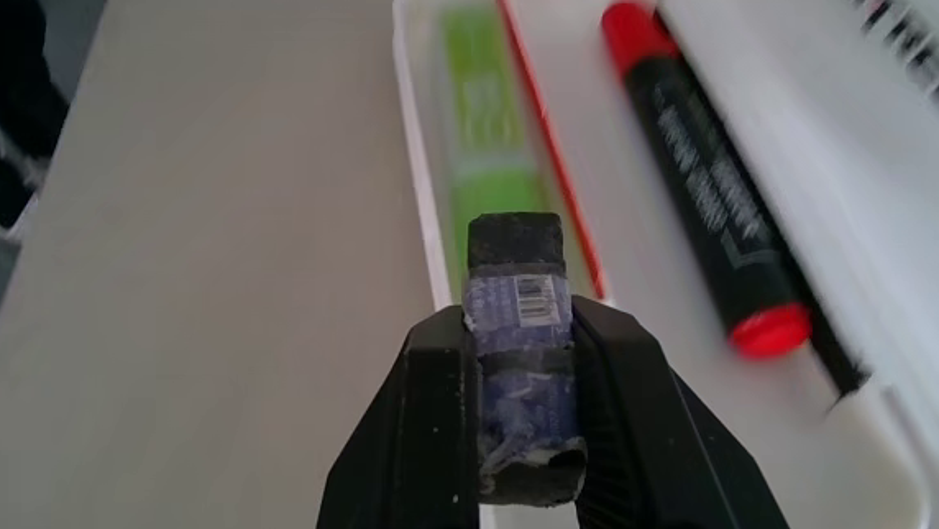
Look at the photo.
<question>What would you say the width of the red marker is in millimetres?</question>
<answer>18</answer>
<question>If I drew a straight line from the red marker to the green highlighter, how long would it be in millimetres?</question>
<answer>70</answer>
